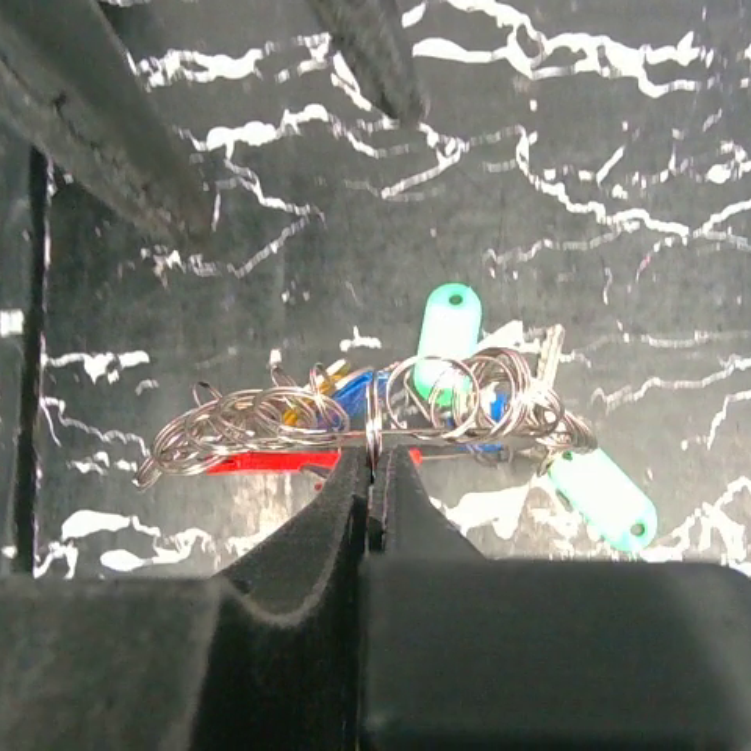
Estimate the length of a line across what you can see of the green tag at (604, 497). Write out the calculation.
Actual size ~ 2.3 cm
Opposite edges: (585, 517), (627, 475)
Size in pixels = sqrt((627 - 585)**2 + (517 - 475)**2) = 59 px
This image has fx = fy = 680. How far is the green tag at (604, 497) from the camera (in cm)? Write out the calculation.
Distance = focal length * actual size / size in pixels = 680 * 2.3 / 59 = 26.5 cm
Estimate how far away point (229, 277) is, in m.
0.28
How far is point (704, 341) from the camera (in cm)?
26.9
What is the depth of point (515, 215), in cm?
27.9
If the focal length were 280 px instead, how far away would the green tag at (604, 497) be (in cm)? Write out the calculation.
Distance = focal length * actual size / size in pixels = 280 * 2.3 / 59 = 10.9 cm
